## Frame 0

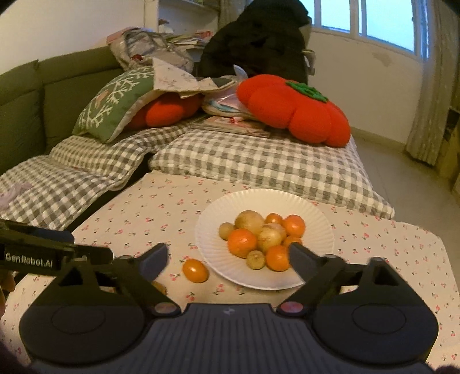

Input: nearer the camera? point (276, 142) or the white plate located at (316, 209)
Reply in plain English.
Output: The white plate located at (316, 209), I think.
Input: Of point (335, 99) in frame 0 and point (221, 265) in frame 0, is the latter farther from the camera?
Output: no
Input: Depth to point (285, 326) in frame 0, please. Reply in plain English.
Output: The camera is 0.048 m from point (285, 326) in frame 0.
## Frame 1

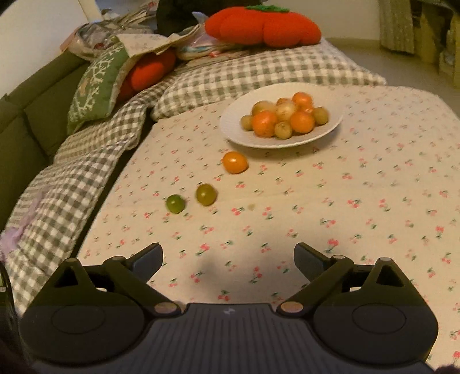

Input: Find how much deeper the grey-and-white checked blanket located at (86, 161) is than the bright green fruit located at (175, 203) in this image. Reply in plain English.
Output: Around 0.131 m deeper.
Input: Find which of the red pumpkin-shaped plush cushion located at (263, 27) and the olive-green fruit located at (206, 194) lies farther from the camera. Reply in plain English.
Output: That's the red pumpkin-shaped plush cushion.
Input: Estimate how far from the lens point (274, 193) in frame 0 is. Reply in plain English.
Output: About 0.386 m from the camera.
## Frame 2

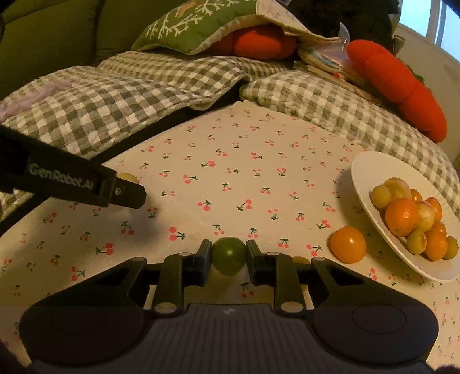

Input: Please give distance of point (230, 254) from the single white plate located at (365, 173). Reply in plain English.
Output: Best guess: 0.207 m.
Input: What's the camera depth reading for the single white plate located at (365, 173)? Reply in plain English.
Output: Close to 0.227 m.
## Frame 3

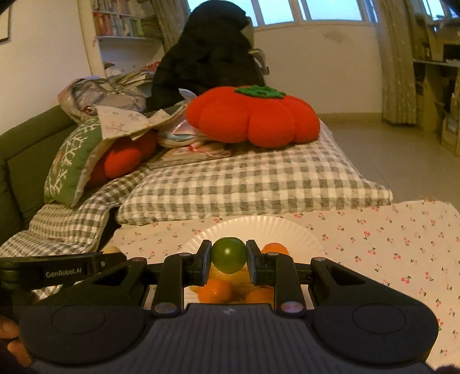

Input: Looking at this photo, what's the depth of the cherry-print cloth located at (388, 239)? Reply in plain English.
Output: Looks like 0.267 m.
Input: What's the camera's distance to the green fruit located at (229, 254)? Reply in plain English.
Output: Close to 0.129 m.
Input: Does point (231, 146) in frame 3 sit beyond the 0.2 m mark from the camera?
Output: yes
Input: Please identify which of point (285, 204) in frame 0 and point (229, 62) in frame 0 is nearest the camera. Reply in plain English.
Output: Pretty sure it's point (285, 204) in frame 0.
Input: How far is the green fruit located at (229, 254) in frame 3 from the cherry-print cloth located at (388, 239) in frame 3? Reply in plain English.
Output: Looks like 0.293 m.
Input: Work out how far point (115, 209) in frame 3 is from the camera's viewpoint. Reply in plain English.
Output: Around 0.489 m.
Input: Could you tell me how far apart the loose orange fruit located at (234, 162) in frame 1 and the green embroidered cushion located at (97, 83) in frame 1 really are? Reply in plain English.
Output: Around 0.525 m.
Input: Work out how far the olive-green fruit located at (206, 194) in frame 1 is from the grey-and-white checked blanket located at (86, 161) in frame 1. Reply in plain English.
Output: About 0.352 m apart.
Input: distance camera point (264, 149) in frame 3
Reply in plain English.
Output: Looks like 0.496 m.
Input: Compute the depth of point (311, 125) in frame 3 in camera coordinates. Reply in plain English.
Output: I'd say 0.467 m.
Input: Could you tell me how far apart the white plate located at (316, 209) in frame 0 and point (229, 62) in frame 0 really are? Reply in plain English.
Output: They're about 1.059 m apart.
